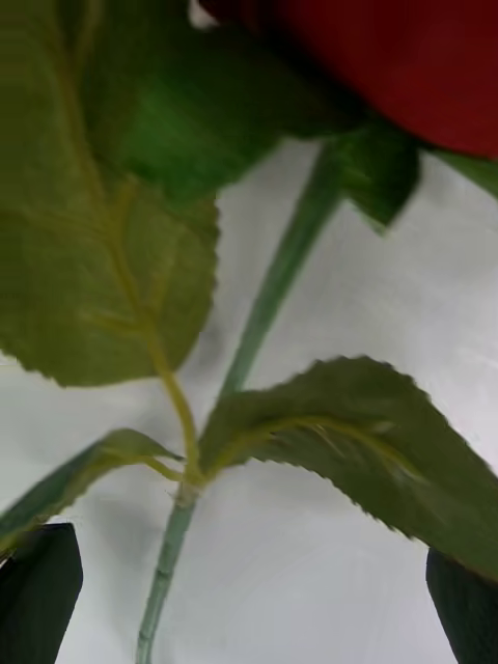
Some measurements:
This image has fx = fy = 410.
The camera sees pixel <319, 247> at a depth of 8.7 cm.
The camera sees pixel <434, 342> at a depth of 9.5 cm.
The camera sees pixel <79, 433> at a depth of 10.8 cm.
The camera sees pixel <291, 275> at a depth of 8.9 cm.
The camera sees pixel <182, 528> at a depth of 12.7 cm.
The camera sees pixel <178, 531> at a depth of 12.7 cm.
